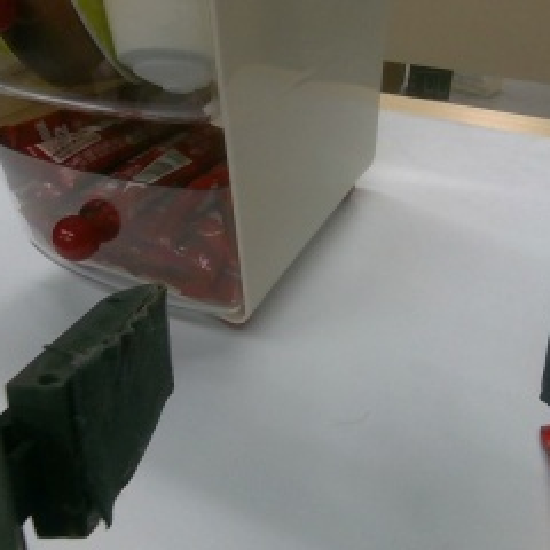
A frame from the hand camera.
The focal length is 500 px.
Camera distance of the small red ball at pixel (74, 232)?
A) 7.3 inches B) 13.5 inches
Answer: A
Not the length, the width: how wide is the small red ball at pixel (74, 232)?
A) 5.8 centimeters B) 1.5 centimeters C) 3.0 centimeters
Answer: B
